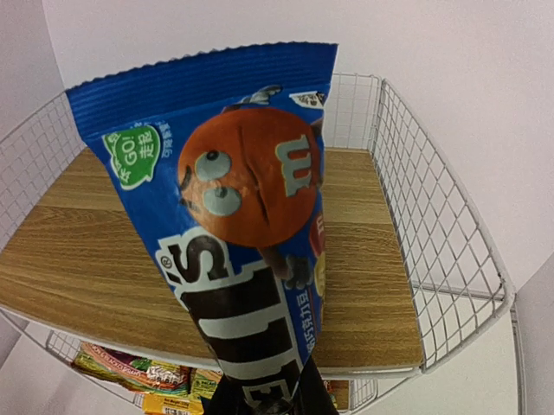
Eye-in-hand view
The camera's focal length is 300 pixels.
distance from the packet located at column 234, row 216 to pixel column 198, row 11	45.2 cm.
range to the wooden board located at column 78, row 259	16.8 cm.
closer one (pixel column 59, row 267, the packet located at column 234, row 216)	The packet located at column 234, row 216.
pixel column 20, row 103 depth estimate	44.8 cm.
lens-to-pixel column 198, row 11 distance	37.7 cm.
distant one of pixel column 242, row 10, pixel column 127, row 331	Pixel column 242, row 10.
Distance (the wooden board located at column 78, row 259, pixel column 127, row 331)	6.9 cm.
